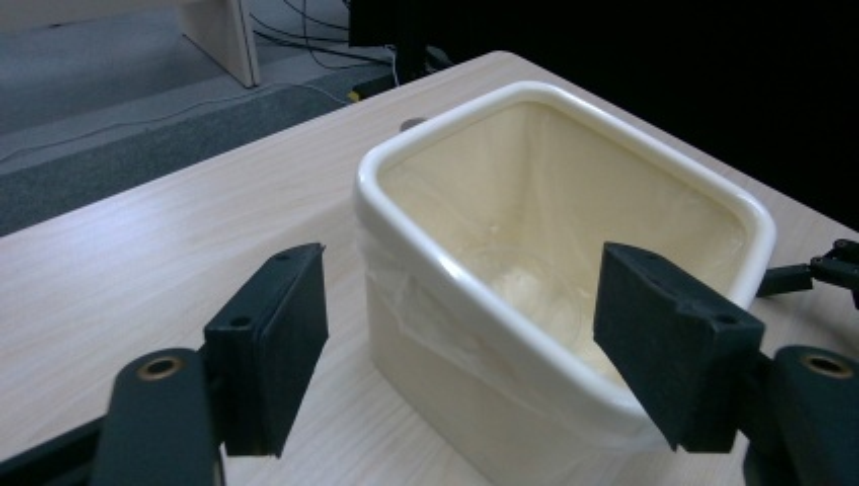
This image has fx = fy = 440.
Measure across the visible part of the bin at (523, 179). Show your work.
Actual size: about 20.5 cm
Edges: (442, 432), (619, 120)
Apparent size = sqrt((619 - 442)^2 + (432 - 120)^2) = 359 px
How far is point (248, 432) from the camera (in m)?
0.071
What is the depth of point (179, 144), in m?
1.428
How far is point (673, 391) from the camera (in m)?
0.076
